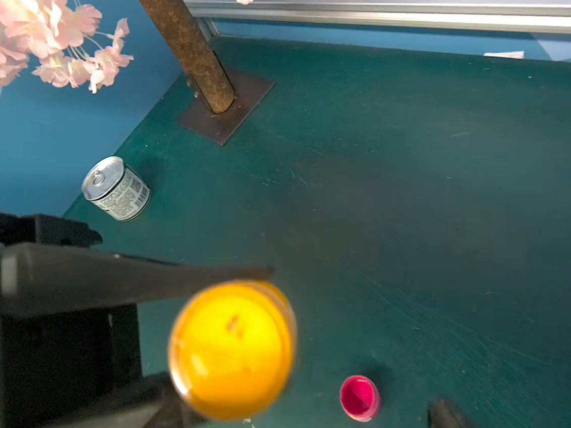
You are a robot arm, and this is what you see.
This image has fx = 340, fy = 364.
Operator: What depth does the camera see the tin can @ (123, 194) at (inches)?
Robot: Approximately 20.6 inches.
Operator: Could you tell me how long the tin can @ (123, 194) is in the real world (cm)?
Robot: Roughly 10.1 centimeters.
